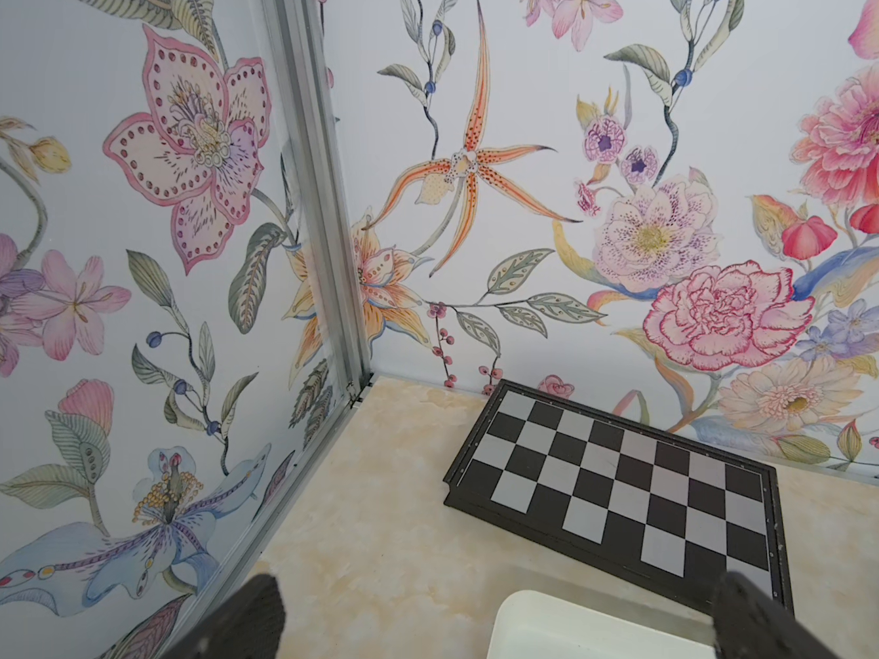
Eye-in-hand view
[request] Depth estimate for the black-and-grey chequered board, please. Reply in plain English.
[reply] The distance from the camera to the black-and-grey chequered board is 16.6 inches.
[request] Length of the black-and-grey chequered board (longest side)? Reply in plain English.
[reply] Based on the photo, the length of the black-and-grey chequered board is estimated at 12.3 inches.
